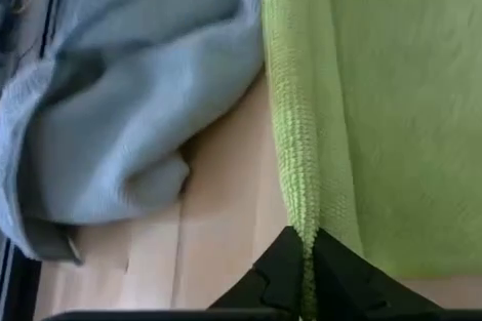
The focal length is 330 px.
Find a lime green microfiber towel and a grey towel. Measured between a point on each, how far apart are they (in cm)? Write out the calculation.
Lime green microfiber towel: pixel (436, 87), depth: about 12.4 cm
Grey towel: pixel (151, 66), depth: about 16.7 cm
Difference across the image: about 12.5 cm
Depth difference = 16.7 - 12.4 = 4.3 cm
Distance = sqrt(difference across the image^2 + depth difference^2) = sqrt(12.5^2 + 4.3^2) = 13.2 cm
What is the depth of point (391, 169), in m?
0.13
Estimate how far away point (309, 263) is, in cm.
9.1
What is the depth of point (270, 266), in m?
0.08
